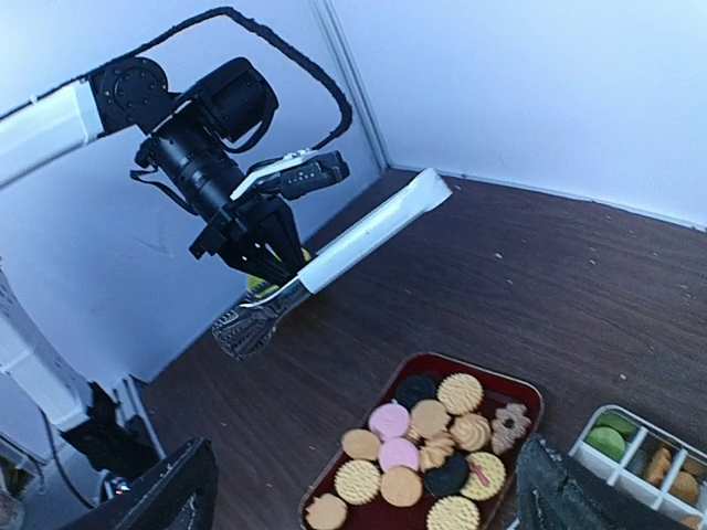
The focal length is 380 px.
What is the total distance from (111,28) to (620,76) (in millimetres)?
766

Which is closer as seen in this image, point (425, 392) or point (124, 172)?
point (425, 392)

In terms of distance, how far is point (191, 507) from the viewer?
0.078m

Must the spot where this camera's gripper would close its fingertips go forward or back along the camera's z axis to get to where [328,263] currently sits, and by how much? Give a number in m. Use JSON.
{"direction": "forward", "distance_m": 0.205}

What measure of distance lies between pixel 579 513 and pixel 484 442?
30.0cm

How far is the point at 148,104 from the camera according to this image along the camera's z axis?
0.259 meters

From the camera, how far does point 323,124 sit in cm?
75.5

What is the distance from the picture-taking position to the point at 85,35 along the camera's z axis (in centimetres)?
39.9

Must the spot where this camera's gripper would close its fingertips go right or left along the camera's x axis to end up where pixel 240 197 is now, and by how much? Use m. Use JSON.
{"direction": "left", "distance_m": 0.101}

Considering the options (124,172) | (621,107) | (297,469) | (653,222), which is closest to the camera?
(297,469)

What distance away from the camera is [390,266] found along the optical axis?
1.918 feet

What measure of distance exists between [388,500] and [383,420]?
0.087 metres

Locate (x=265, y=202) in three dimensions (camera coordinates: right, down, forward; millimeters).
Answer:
(-79, -51, 310)

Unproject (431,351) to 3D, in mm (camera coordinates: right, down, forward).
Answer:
(87, 108, 440)

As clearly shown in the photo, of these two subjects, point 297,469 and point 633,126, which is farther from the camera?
point 633,126

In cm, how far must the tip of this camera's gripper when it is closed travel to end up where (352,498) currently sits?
28.5

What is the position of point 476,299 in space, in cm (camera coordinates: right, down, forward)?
(15.4, 4.9, 47.3)

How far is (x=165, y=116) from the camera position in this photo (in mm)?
273

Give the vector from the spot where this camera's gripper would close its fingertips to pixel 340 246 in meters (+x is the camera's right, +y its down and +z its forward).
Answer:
(-0.016, -0.067, 0.204)

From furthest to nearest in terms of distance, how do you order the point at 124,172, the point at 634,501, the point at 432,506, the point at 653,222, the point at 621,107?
the point at 124,172
the point at 653,222
the point at 621,107
the point at 432,506
the point at 634,501

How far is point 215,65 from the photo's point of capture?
56.9 centimetres

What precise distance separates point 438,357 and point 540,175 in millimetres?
400

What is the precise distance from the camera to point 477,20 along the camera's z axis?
487 millimetres

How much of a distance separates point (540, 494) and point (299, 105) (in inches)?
29.66

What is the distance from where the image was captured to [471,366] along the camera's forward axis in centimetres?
38.0
